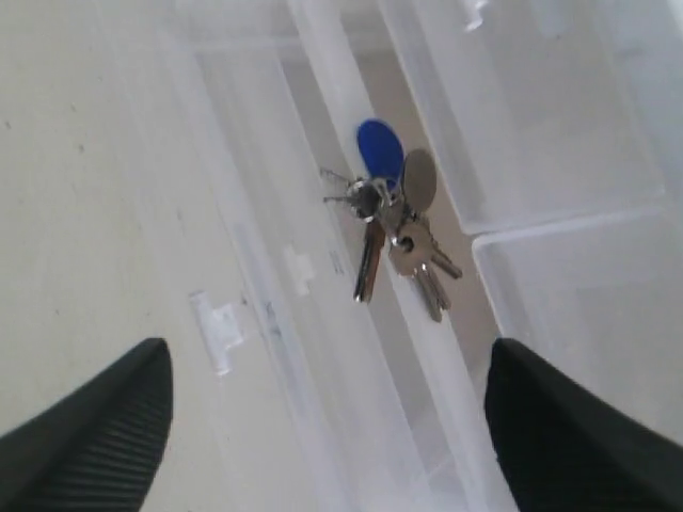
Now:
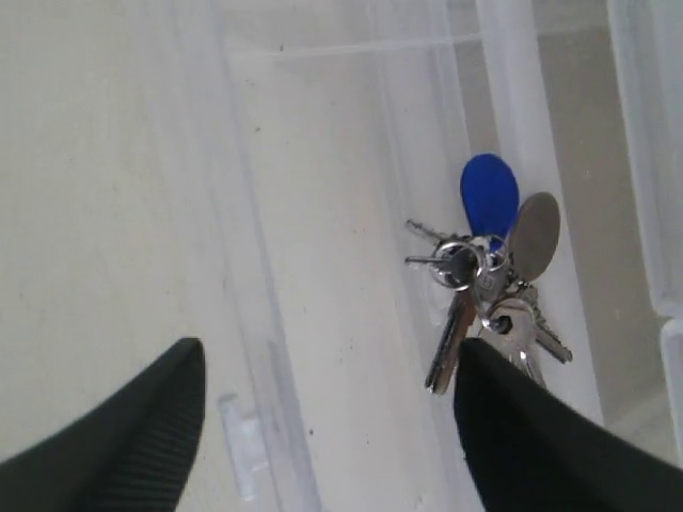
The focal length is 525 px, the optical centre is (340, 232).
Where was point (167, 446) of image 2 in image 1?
on the gripper
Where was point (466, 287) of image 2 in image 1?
moved
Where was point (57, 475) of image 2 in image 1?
on the gripper
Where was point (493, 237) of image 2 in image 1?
moved
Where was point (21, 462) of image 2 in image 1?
on the gripper
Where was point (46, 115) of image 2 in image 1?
out of view
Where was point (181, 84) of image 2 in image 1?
out of view
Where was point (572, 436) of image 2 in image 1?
on the gripper
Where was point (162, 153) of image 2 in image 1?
out of view
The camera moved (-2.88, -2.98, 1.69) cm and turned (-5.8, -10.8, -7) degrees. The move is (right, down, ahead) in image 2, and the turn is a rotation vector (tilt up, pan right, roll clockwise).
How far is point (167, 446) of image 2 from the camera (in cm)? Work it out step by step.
In image 1: it moves with the camera, so can't triangulate
Depth by eye ≈ 9.3 cm
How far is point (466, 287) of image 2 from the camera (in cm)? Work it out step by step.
In image 1: it moved, so can't triangulate
Depth by eye ≈ 21.1 cm
